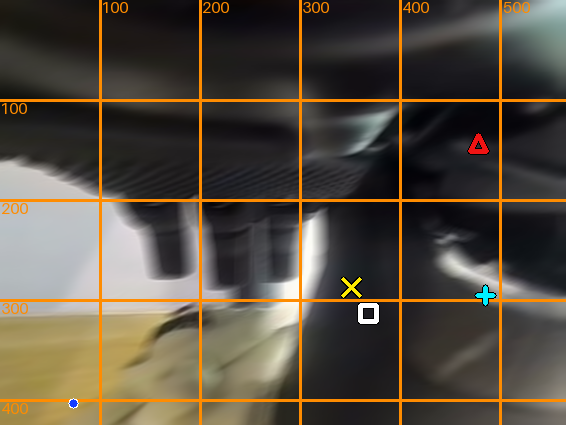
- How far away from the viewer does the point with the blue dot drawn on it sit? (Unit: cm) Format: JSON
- {"result_cm": 16.5}
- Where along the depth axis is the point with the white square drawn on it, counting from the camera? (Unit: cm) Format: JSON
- {"result_cm": 6.2}
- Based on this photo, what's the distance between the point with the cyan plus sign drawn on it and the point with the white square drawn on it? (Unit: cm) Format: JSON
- {"result_cm": 1.6}
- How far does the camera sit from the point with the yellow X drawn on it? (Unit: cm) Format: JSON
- {"result_cm": 6.4}
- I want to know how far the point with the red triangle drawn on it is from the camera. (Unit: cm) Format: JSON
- {"result_cm": 5.8}
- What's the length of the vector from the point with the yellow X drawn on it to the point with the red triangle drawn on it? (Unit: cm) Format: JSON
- {"result_cm": 2.7}
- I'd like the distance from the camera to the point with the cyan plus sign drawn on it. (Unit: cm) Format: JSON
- {"result_cm": 5.4}
